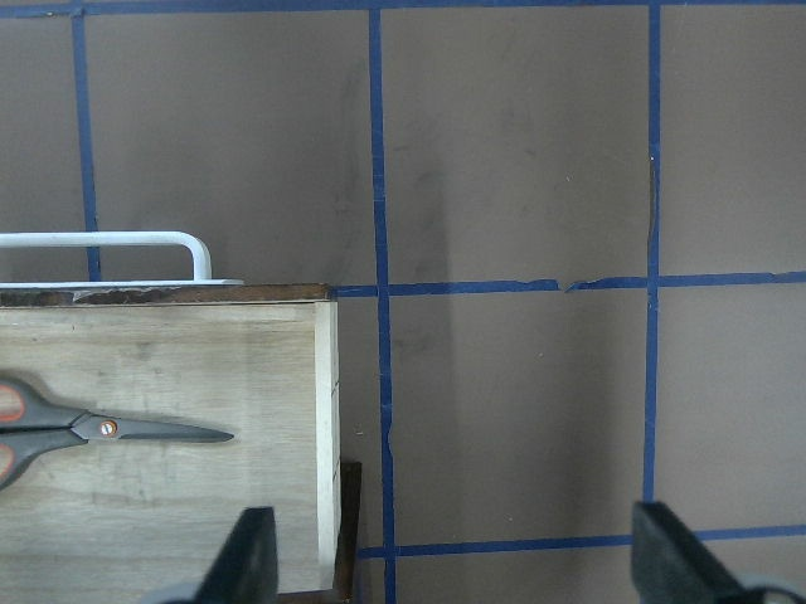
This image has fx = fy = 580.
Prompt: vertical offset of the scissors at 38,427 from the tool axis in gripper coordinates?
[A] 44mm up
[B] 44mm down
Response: B

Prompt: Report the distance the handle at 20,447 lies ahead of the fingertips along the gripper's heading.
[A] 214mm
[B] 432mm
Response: A

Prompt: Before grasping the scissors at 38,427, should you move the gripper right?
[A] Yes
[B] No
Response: B

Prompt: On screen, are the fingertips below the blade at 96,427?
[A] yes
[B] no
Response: A

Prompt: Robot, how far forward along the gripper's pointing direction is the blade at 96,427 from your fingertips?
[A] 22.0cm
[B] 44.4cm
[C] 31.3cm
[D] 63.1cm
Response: A

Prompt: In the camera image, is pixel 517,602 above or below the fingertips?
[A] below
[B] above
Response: A

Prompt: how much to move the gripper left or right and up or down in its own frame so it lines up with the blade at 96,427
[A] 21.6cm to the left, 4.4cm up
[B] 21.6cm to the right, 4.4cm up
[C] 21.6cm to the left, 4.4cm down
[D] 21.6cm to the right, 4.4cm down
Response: C

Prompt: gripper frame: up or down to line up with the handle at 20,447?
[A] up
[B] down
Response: B

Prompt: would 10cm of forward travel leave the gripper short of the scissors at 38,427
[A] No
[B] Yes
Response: B

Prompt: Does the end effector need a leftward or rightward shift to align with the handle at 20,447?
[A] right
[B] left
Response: B

